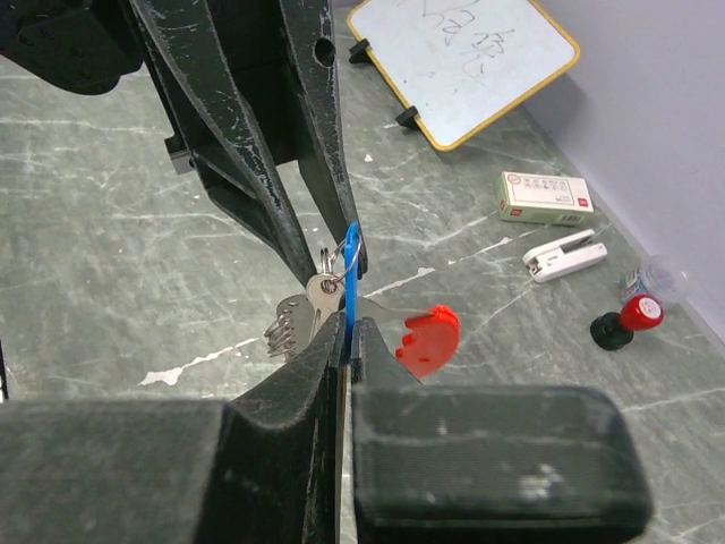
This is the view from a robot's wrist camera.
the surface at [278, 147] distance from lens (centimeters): 18.4
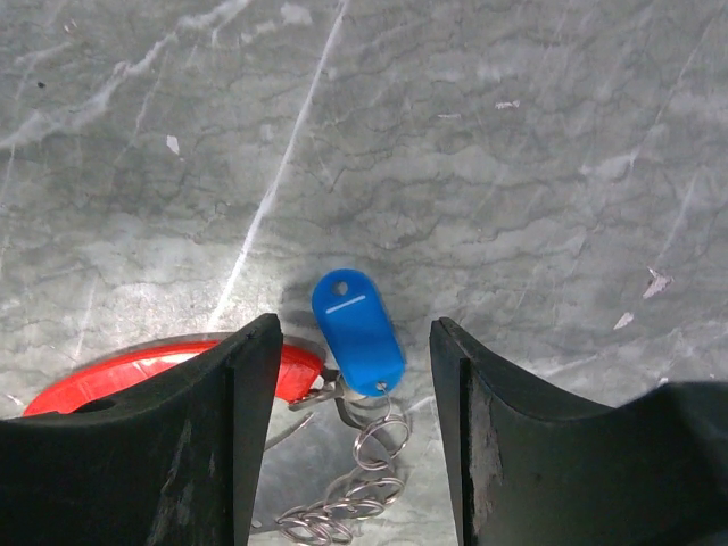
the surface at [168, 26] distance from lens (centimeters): 13.0
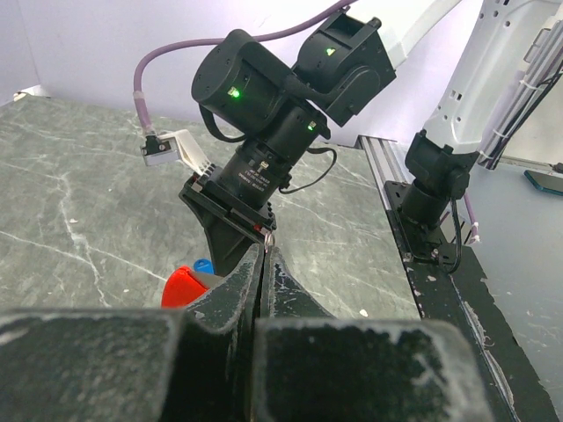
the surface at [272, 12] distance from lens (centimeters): 64.5
